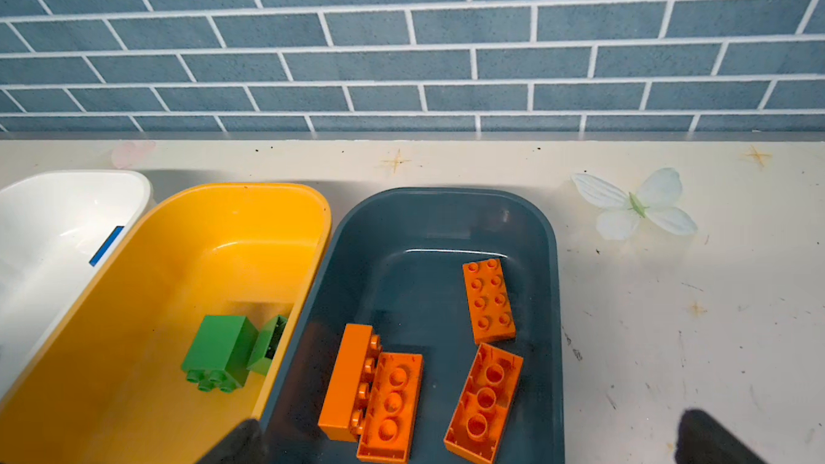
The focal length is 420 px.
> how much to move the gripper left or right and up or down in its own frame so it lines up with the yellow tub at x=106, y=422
Left: 25.5 centimetres, then down: 17.9 centimetres.
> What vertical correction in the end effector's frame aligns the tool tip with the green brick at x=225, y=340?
Down: 13.1 centimetres.
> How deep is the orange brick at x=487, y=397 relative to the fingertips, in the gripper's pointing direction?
Approximately 12.9 centimetres.
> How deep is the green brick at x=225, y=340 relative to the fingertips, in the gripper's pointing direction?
Approximately 16.1 centimetres.
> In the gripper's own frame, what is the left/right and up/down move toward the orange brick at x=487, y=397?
Right: 1.6 centimetres, then down: 14.8 centimetres.
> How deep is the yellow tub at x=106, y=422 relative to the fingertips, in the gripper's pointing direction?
Approximately 13.7 centimetres.
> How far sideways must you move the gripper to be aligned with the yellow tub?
Left: 25.5 centimetres.
